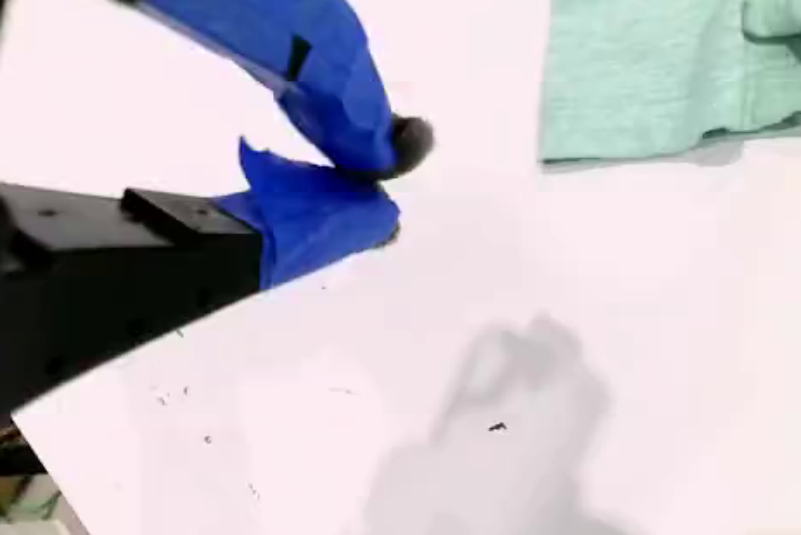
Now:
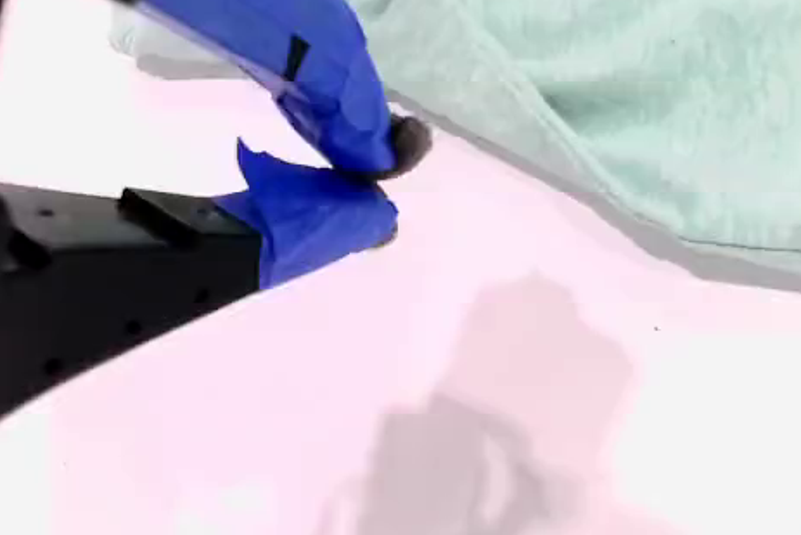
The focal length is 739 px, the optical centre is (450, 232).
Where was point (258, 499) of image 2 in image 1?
[617, 417]
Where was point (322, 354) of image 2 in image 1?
[745, 284]
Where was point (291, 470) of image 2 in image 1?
[672, 400]
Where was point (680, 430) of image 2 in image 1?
out of view
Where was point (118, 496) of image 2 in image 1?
[429, 356]
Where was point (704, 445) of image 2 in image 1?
out of view
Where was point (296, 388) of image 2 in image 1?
[696, 313]
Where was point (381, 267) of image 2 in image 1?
out of view
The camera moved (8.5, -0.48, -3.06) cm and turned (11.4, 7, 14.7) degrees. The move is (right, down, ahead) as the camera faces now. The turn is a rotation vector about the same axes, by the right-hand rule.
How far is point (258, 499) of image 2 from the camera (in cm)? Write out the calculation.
Match in image 1: (617, 417)
Lens distortion: too large to triangulate
Estimated depth ≈ 20.0 cm
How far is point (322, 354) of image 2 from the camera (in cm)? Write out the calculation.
Match in image 1: (745, 284)
Lens distortion: too large to triangulate
Estimated depth ≈ 20.0 cm
